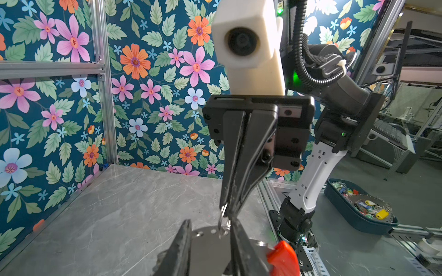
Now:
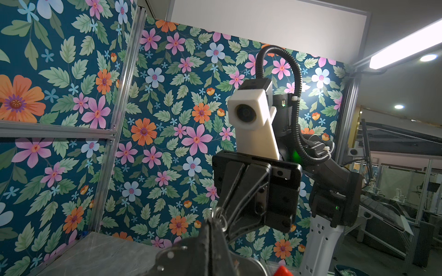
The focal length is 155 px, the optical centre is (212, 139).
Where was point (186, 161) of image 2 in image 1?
[187, 94]
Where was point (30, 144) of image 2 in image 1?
[10, 87]
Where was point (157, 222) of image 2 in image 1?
[167, 153]
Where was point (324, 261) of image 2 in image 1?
[319, 181]
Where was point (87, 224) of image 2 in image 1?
[106, 158]
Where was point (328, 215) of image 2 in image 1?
[332, 141]
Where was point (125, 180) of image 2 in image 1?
[129, 117]
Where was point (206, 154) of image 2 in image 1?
[209, 84]
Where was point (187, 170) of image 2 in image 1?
[189, 103]
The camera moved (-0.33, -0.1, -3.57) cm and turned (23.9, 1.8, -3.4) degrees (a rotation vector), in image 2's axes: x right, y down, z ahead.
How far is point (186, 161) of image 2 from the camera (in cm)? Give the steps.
Match in image 1: (187, 94)
Lens distortion: small
Without the rotation = (187, 94) rotated by (-23.9, -1.8, 3.4) degrees = (184, 158)
Disparity in y = 158 - 161 = -3 px, too small to triangulate
Depth by eye ≈ 72.1 cm
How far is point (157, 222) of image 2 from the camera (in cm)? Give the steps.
Match in image 1: (167, 153)
Lens distortion: small, but non-square pixels can throw off triangulation
Depth by eye ≈ 71.9 cm
